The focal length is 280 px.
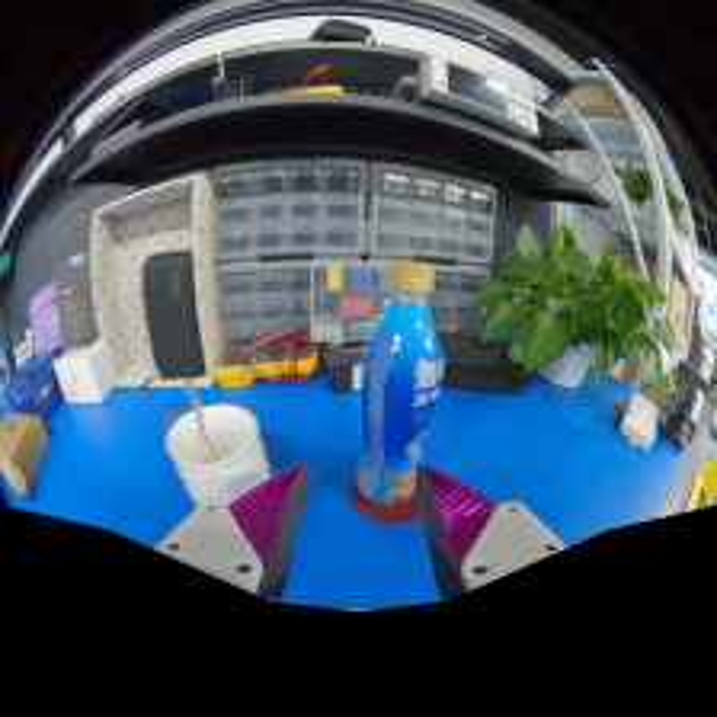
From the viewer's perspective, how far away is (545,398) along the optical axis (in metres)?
0.43

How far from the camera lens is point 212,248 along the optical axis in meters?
0.41

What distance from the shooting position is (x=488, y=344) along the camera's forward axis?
0.47m

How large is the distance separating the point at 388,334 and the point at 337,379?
0.825 feet

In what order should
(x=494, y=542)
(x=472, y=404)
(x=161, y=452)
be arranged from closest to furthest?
(x=494, y=542)
(x=161, y=452)
(x=472, y=404)

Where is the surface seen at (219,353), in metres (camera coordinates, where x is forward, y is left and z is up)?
(0.461, 0.255, 0.006)

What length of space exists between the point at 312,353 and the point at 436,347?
0.31 metres

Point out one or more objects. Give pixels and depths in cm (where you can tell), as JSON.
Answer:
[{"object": "cup", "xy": [219, 449], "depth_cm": 24.0}, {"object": "bottle", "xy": [401, 401], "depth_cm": 19.4}, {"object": "worktop", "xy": [129, 481]}, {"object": "plant", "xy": [584, 305], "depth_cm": 30.8}]

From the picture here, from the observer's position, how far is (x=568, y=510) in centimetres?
21.3

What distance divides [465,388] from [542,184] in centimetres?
54.6

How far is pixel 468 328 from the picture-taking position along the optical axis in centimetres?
59.7

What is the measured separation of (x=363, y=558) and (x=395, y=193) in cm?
53.8

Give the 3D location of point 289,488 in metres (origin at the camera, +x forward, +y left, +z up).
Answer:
(0.116, 0.033, -0.061)

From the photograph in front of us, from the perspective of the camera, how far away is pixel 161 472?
25.0 centimetres

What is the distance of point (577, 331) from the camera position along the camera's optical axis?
14.86 inches

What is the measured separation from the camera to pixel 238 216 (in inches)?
16.29

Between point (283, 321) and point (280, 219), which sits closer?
point (280, 219)

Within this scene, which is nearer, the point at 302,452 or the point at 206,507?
the point at 206,507
